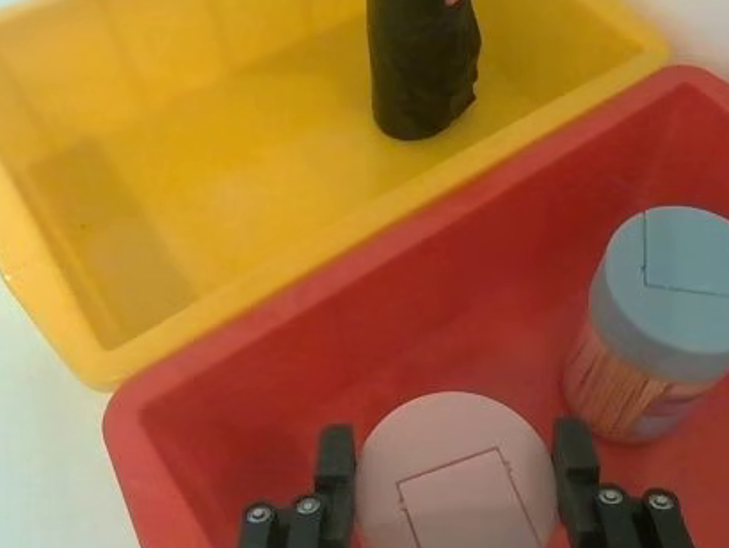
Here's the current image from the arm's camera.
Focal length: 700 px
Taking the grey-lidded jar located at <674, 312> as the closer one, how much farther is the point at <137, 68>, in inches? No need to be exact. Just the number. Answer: 6
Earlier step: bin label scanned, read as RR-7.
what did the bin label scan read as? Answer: RR-7
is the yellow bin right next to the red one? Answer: yes, right alongside it
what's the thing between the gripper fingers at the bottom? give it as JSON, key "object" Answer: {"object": "round pale pink lid"}
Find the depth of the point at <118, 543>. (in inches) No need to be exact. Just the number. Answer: 10
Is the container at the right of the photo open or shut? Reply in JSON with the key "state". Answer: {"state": "shut"}
